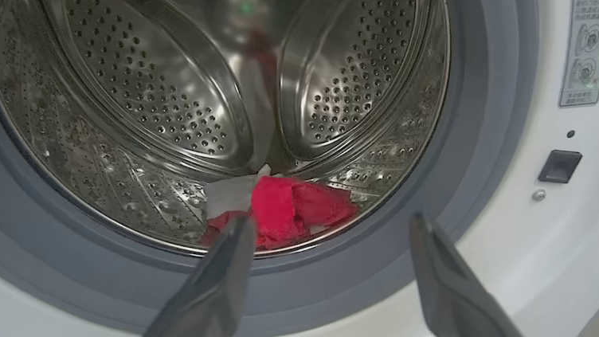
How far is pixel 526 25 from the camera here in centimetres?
19.2

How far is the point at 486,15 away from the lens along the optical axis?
18.9 cm

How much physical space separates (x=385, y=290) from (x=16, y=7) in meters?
0.511

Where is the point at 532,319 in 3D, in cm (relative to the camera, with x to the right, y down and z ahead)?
(19.2, 12.5, 29.4)

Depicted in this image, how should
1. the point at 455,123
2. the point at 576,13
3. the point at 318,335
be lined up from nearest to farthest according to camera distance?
the point at 576,13
the point at 455,123
the point at 318,335

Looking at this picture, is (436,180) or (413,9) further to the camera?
(413,9)

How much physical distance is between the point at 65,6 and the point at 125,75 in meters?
0.105

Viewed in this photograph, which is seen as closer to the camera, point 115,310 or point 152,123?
point 115,310

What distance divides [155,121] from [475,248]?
19.27 inches

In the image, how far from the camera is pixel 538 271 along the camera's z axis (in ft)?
0.909

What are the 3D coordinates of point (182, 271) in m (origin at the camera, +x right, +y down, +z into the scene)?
(-0.097, 0.088, 0.330)

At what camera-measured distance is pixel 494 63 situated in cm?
20.2

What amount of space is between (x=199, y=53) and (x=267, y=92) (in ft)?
0.350

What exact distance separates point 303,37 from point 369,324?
390 millimetres

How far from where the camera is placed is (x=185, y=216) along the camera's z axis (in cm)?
56.1

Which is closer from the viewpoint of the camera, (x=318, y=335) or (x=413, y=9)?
(x=318, y=335)

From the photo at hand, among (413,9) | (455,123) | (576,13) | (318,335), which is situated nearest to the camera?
(576,13)

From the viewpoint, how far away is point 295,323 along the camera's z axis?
0.299 metres

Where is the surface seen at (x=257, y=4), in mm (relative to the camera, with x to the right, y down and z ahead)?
(-52, -213, 522)

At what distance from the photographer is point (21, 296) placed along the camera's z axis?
26.1 cm

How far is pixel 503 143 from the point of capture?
0.228 meters

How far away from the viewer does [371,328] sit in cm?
31.3

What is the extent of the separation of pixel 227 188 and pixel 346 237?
307 mm
